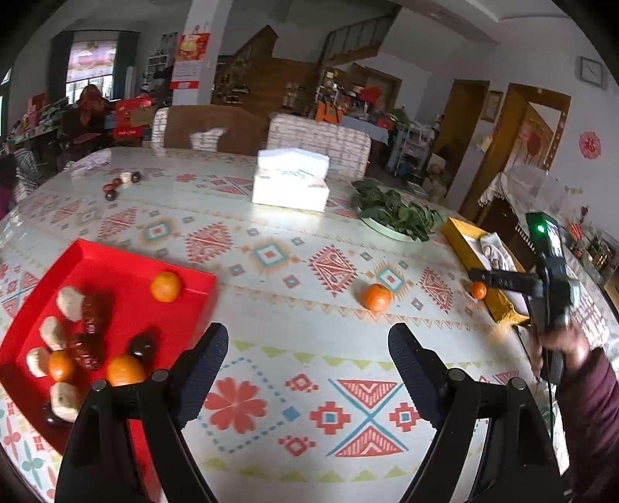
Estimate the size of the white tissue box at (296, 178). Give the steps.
Actual size ~ 13.4 cm
Edge pixels: (254, 173), (326, 183)
Size in pixels = sqrt((326 - 254)**2 + (183 - 173)**2) = 73 px
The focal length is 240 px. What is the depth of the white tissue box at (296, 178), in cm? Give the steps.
Depth = focal length * actual size / size in pixels = 240 * 13.4 / 73 = 44.1 cm
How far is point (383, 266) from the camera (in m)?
0.366
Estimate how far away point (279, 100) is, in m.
2.999
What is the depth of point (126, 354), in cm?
14.7
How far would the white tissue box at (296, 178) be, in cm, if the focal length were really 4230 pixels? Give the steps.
Depth = focal length * actual size / size in pixels = 4230 * 13.4 / 73 = 776.5 cm
